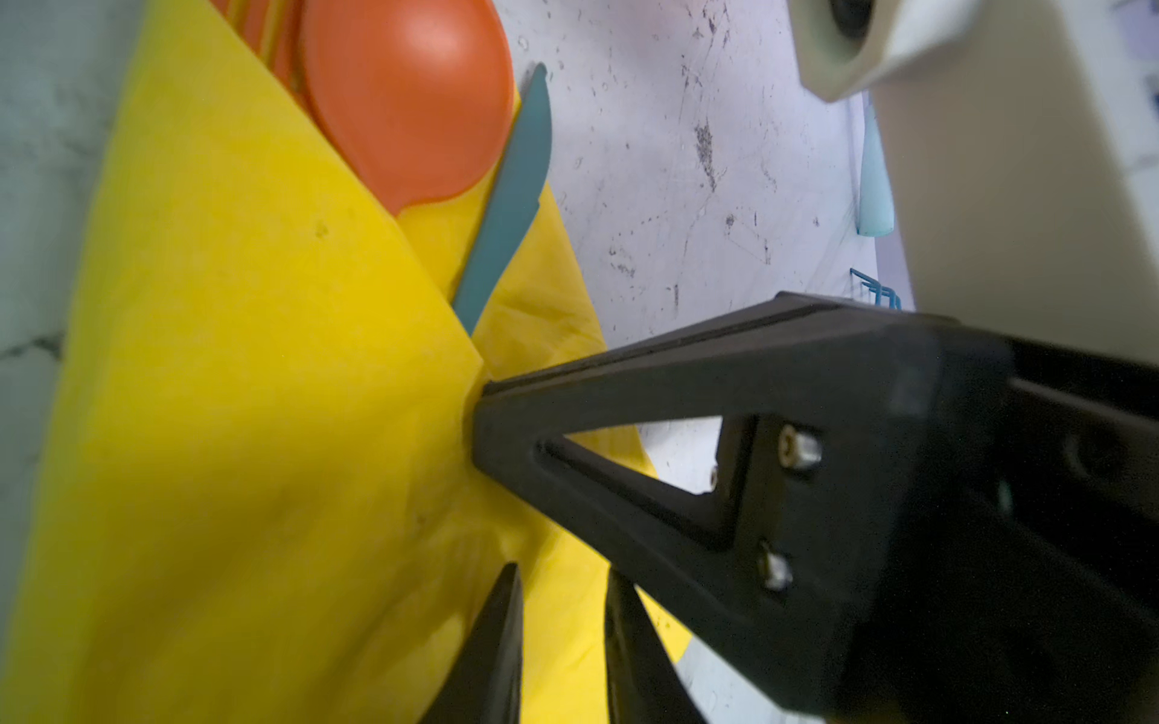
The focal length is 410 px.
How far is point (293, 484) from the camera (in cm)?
6.5
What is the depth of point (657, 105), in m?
0.159
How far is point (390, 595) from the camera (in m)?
0.075
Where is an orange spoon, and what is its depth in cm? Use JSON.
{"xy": [404, 64], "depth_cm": 7.9}
